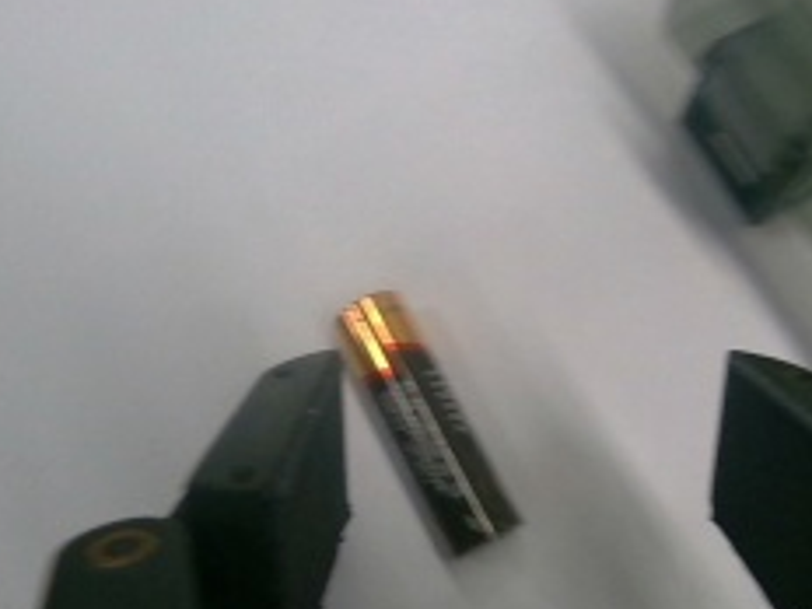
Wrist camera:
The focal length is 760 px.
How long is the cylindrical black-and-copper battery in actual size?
4.9 centimetres
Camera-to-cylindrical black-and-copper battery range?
13.1 centimetres
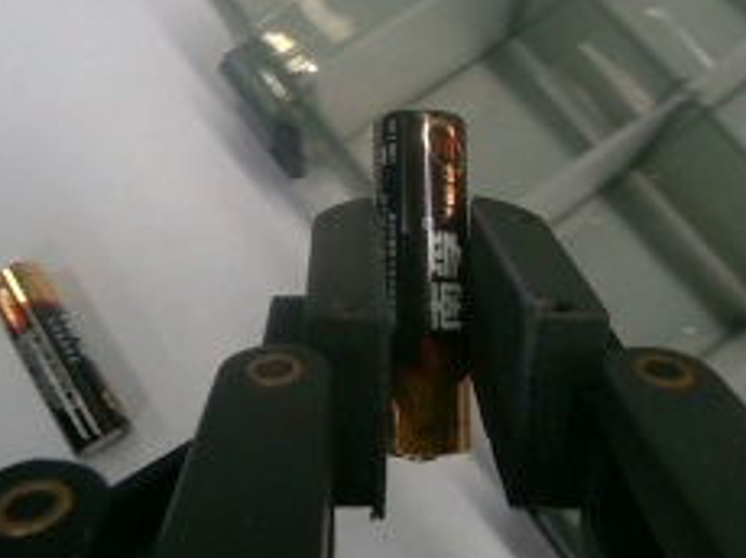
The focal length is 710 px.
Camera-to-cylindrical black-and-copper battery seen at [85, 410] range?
16.0 centimetres
